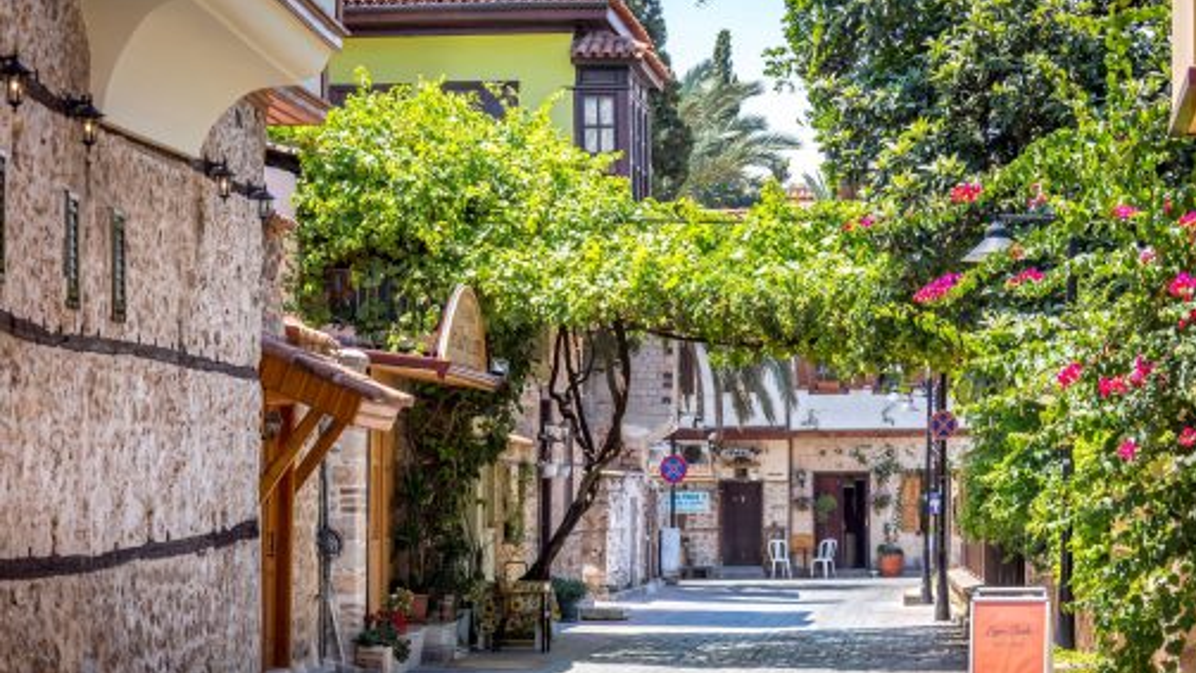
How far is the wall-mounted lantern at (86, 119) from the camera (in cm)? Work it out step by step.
Opposite edges: (71, 96), (97, 142)
Real span ≈ 30.6 cm
Span in the image = √((97 - 71)² + (142 - 96)²) = 53 px
Focal length ≈ 2540 px
Distance = focal length · real span / span in the image = 2540 · 30.6 / 53 = 1466.5 cm
